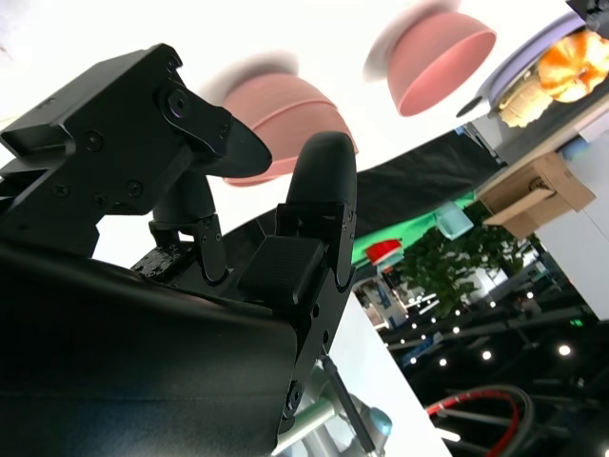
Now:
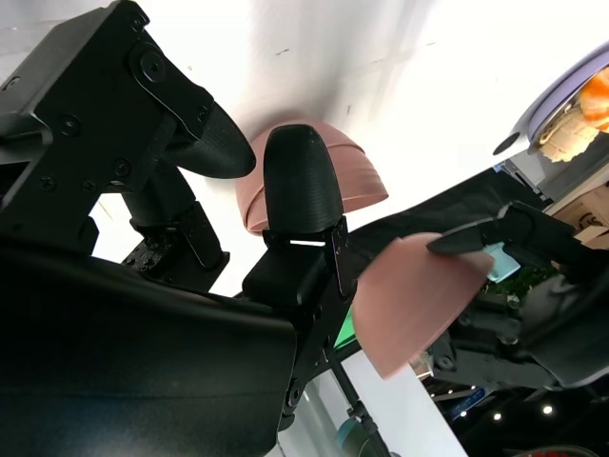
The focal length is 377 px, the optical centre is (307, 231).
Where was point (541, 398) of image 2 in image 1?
[482, 345]
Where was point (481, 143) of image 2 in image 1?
[445, 105]
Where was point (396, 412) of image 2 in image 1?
[352, 358]
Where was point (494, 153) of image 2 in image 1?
[457, 116]
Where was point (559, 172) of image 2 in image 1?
[515, 137]
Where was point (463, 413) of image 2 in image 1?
[413, 360]
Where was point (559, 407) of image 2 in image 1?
[497, 353]
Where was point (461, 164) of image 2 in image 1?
[425, 125]
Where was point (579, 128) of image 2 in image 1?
[536, 95]
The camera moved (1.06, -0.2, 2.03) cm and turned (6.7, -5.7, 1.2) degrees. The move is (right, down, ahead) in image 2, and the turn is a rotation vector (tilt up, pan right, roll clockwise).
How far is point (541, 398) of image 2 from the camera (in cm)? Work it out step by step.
Match in image 1: (482, 345)
Lens distortion: small
With the camera's turn undone = (482, 345) rotated by (-6.7, 5.7, -1.2) degrees = (542, 399)
Disparity in x = 542 - 541 = 1 px, too small to triangulate
Depth by eye ≈ 463.8 cm
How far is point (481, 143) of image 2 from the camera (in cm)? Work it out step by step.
Match in image 1: (445, 105)
Lens distortion: small
With the camera's turn undone = (445, 105) rotated by (-6.7, 5.7, -1.2) degrees = (482, 145)
Disparity in y = 145 - 143 = 2 px, too small to triangulate
Depth by eye ≈ 63.8 cm
